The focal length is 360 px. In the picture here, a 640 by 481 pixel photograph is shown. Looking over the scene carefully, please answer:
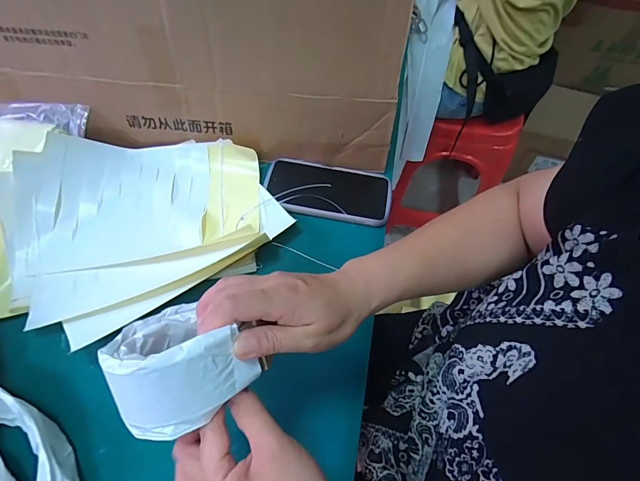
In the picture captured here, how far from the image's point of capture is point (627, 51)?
1.036 meters

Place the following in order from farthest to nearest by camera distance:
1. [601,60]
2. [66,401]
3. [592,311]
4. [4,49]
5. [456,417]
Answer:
[601,60], [4,49], [66,401], [456,417], [592,311]

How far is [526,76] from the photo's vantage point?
839 millimetres

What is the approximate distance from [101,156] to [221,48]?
226 mm

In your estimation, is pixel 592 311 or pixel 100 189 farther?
pixel 100 189

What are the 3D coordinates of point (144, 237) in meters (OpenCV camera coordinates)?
(-0.221, -0.003, 0.454)

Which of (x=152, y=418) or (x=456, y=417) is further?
(x=456, y=417)

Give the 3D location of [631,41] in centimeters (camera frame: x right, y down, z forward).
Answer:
(86.7, -55.2, 100.8)

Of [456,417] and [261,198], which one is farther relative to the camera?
[261,198]

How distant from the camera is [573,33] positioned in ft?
3.336

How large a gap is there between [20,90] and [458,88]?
81.5 cm

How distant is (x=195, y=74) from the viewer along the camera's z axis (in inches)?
17.71

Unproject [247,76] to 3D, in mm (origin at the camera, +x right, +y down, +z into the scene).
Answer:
(-90, -202, 447)

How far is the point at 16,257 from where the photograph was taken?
17.00 inches

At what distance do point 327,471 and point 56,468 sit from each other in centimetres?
23.7

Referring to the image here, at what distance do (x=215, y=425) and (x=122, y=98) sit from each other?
43.9 cm

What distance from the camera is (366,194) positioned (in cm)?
49.2

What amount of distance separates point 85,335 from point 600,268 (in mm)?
441

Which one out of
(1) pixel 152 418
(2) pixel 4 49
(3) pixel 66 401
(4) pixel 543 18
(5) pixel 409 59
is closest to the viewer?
(1) pixel 152 418

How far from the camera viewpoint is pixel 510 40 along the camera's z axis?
2.469ft

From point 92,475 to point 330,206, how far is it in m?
0.373

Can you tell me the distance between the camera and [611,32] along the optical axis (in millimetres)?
993

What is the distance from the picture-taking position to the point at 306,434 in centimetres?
34.5
